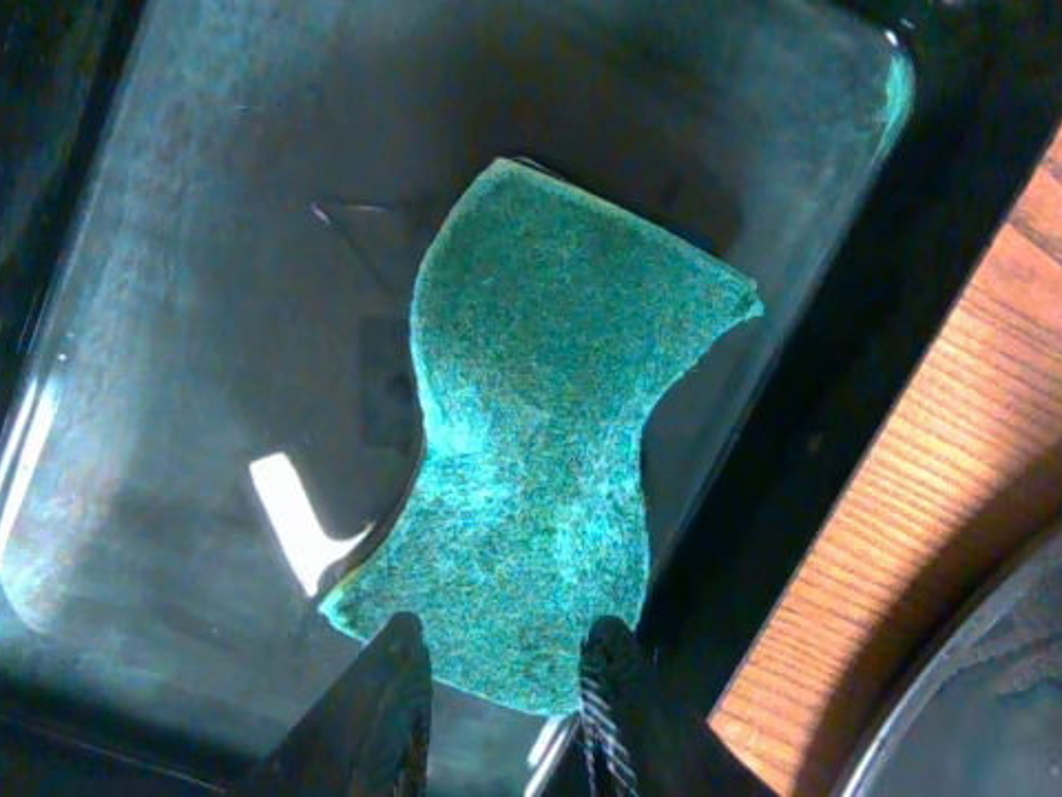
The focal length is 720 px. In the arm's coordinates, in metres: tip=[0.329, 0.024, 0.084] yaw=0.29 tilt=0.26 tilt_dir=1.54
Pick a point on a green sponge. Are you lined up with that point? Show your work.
Green sponge: pixel (534, 421)
Where the gripper would land: (475, 476)
Offset right in the picture ≈ 0.013 m
Offset up in the picture ≈ 0.014 m
Picture right, in the arm's axes = (cos(yaw), sin(yaw)) = (cos(0.29), sin(0.29)) = (0.958, 0.286)
Picture up, in the arm's axes = (-sin(yaw), cos(yaw)) = (-0.286, 0.958)
Move = offset right × picture right + offset up × picture up = 0.013 × (0.958, 0.286) + 0.014 × (-0.286, 0.958) = (0.008, 0.017) m
Goal = tip + move = (0.329, 0.024) + (0.008, 0.017) = (0.337, 0.041) m
Length of the move = √(0.008² + 0.017²) = 0.019 m
Lined up (within 0.02 m)? 0.019 < 0.02, so yes
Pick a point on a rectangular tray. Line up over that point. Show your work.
Rectangular tray: pixel (125, 333)
Where the gripper would land: (475, 476)
Offset right in the picture ≈ -0.085 m
Offset up in the picture ≈ 0.032 m
Picture right, in the arm's axes = (cos(yaw), sin(yaw)) = (cos(0.29), sin(0.29)) = (0.958, 0.286)
Picture up, in the arm's axes = (-sin(yaw), cos(yaw)) = (-0.286, 0.958)
Move = offset right × picture right + offset up × picture up = -0.085 × (0.958, 0.286) + 0.032 × (-0.286, 0.958) = (-0.091, 0.006) m
Goal = tip + move = (0.329, 0.024) + (-0.091, 0.006) = (0.238, 0.030) m
Length of the move = √((-0.091)² + 0.006²) = 0.091 m
Lined up already (within 0.02 m)? 0.091 ≥ 0.02, so no
